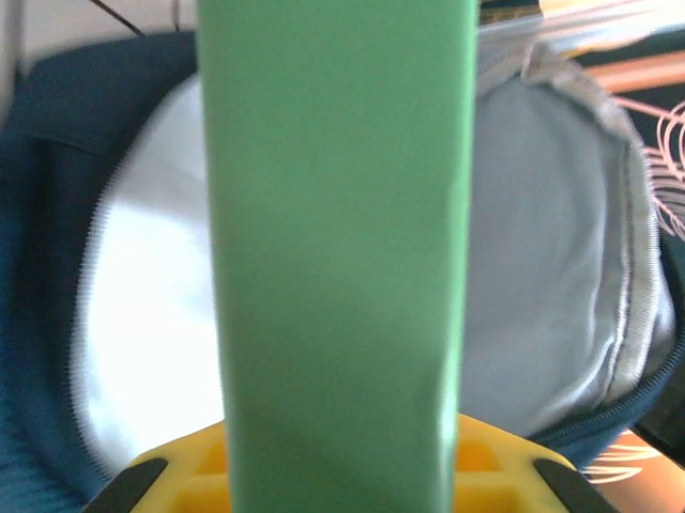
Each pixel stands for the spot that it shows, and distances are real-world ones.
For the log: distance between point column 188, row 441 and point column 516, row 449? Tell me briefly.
approx 5.3 cm
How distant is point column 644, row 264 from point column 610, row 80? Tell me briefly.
Just about 57.6 cm.
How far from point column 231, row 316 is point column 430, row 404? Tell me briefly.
About 2.8 cm.
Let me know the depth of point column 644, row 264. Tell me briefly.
18.9 cm.
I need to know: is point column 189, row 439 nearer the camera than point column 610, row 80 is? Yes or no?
yes
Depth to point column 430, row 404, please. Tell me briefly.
About 5.4 cm from the camera.
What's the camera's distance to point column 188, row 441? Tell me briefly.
The camera is 6.9 cm from point column 188, row 441.
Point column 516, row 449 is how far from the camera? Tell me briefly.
6.6 cm, roughly.
